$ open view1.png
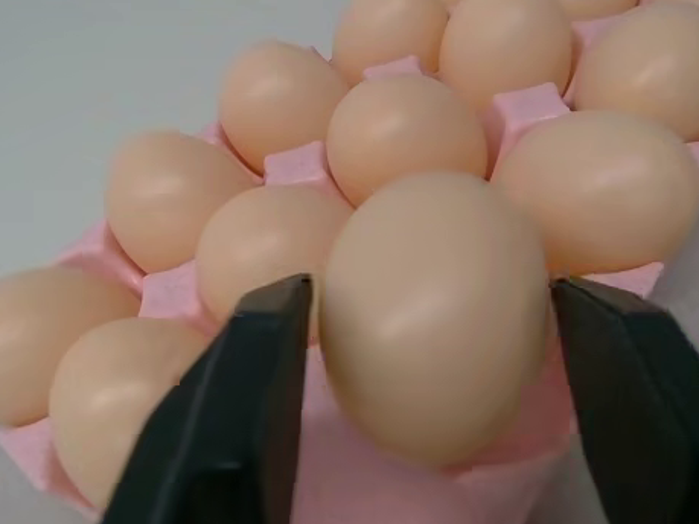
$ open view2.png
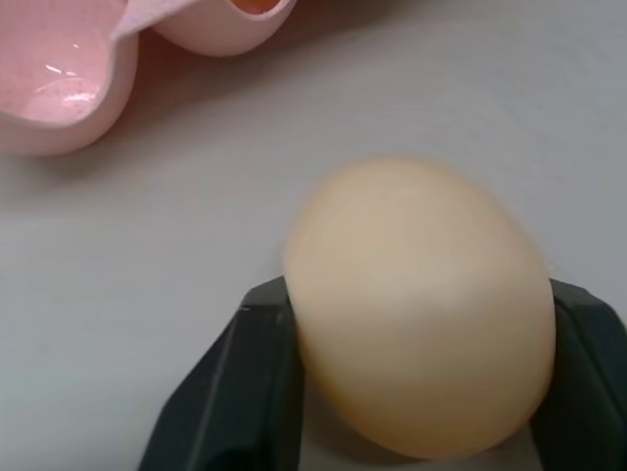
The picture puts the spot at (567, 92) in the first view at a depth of 0.159 m.
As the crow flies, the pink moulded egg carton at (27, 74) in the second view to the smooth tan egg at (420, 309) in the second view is 0.105 m.
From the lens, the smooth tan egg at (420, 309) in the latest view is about 0.070 m away.
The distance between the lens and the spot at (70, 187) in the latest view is 0.124 m.
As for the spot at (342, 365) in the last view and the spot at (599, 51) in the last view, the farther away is the spot at (599, 51) in the last view.
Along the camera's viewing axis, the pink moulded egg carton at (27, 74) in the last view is 0.128 m out.
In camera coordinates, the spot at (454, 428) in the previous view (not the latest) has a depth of 0.090 m.
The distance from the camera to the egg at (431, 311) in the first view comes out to 0.088 m.
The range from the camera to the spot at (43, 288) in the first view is 0.140 m.
